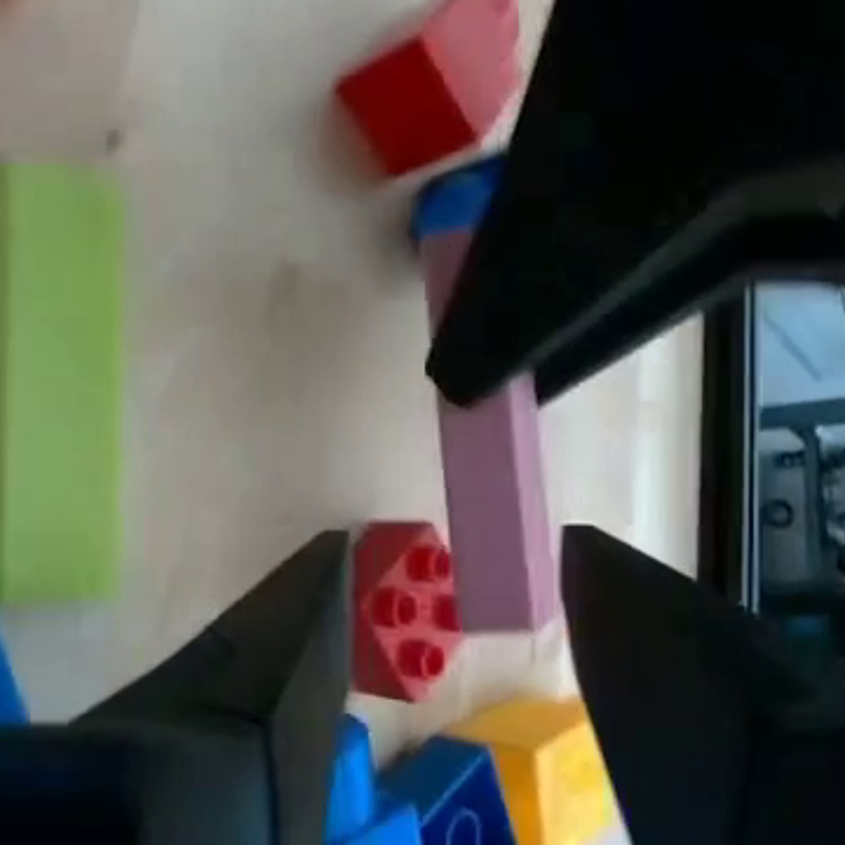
**Question:** In a coordinate system for this image where y increases upward, would the small red studded brick seen at (404,613) get a lower y value than the light green bar?
**Answer:** yes

**Question:** In a top-to-bottom list of what's in the photo, would the light green bar be placed ahead of the small red studded brick seen at (404,613)?
**Answer:** yes

**Question:** If I want a cropped picture showing the light green bar without the small red studded brick seen at (404,613), should I cut from the right or left side?
**Answer:** right

**Question:** To move the view from the light green bar over to the small red studded brick seen at (404,613), should the camera pan right or left?
**Answer:** right

